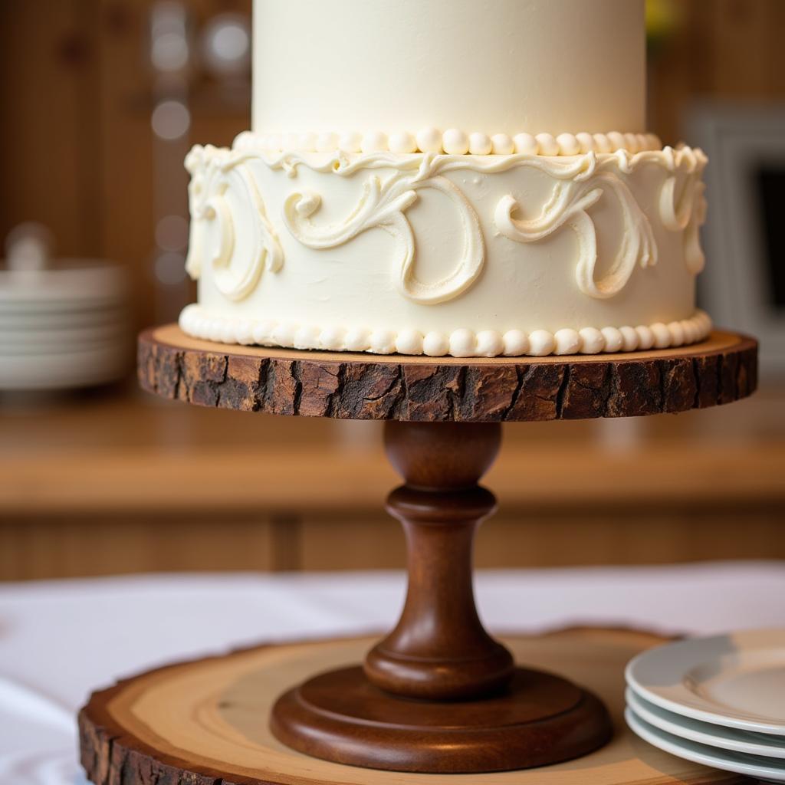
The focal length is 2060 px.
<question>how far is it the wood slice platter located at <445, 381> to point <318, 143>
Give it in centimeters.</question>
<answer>16.1 cm.</answer>
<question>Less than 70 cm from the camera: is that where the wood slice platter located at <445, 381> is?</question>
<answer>No.</answer>
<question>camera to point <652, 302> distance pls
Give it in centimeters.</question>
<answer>110.7 cm.</answer>
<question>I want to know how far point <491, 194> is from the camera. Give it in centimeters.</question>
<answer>105.8 cm.</answer>
